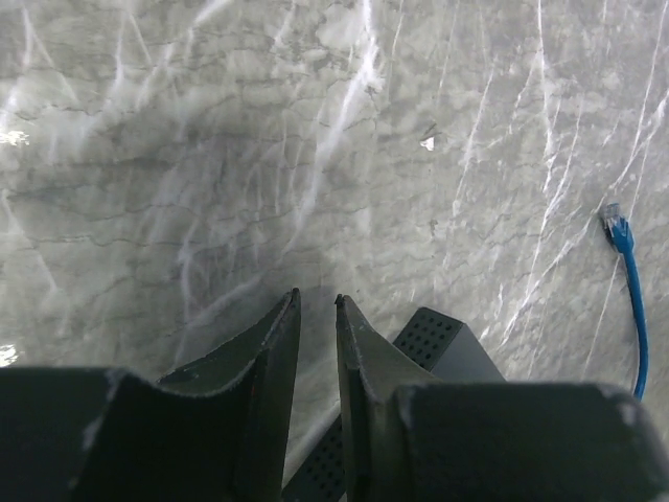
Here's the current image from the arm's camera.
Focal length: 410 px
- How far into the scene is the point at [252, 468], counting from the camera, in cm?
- 6.7 centimetres.
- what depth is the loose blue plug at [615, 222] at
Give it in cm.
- 28.1 centimetres.
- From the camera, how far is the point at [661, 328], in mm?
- 364 millimetres.
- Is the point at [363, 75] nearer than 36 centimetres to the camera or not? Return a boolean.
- True
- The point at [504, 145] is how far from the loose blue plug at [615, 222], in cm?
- 13.8 centimetres.
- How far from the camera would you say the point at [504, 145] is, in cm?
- 20.5 centimetres.
